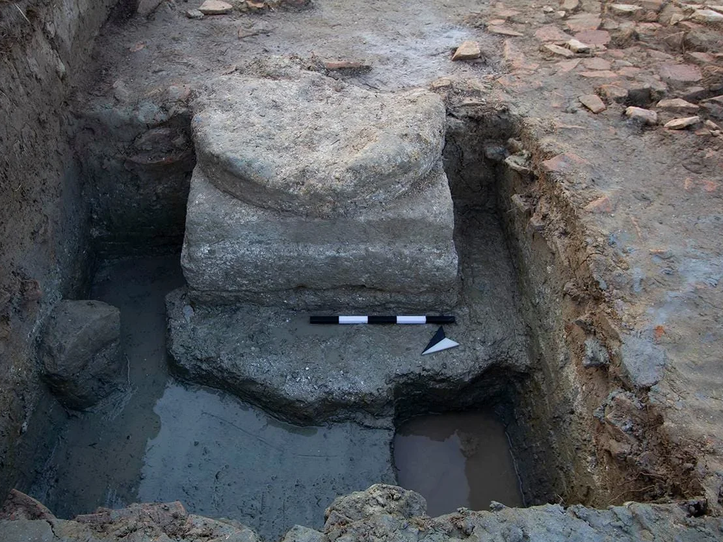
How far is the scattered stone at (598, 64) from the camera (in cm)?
351.6
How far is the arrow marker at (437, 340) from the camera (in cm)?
286.5
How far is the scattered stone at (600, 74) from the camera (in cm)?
342.6
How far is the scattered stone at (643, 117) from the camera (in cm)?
311.7
